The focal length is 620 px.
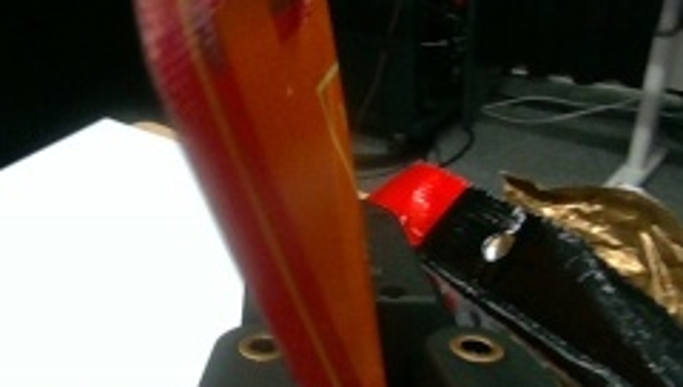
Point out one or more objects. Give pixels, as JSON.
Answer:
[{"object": "thin red-orange strip", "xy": [283, 209]}]

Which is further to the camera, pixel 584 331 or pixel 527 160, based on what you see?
pixel 527 160

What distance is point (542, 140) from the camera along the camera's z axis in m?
1.945

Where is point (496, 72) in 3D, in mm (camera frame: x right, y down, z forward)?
(514, -406, 2178)

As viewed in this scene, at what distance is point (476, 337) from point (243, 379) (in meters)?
0.029

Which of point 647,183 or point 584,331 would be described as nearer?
point 584,331

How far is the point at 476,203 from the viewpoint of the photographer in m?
0.203

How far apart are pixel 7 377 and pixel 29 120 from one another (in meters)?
1.076

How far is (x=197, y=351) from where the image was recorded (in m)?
0.435

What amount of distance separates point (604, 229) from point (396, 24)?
1.457 meters

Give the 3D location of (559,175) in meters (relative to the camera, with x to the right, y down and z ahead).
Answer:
(0.593, -0.049, 1.787)

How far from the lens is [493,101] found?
219.2 centimetres

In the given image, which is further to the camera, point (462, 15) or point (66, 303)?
point (462, 15)

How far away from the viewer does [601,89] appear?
2.177m

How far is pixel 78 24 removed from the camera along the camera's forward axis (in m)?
1.416

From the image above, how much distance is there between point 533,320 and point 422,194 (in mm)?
59

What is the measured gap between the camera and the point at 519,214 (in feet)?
0.628

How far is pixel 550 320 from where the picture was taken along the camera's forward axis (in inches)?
6.73
